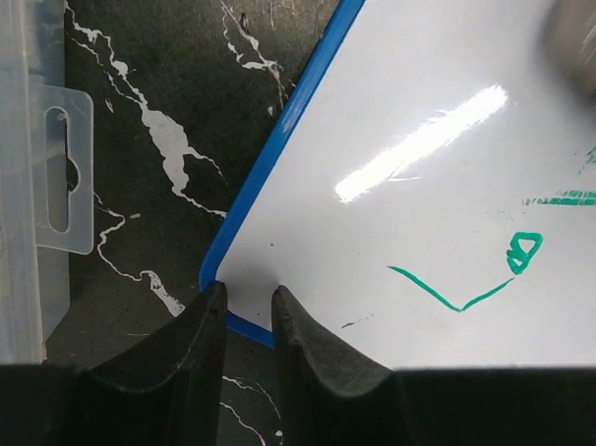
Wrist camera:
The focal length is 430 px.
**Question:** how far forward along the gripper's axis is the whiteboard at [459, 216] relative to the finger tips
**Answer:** 1.4 centimetres.

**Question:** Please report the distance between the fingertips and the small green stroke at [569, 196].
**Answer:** Close to 11.1 centimetres.

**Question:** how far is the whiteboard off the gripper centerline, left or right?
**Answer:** 7.1 centimetres right, approximately.

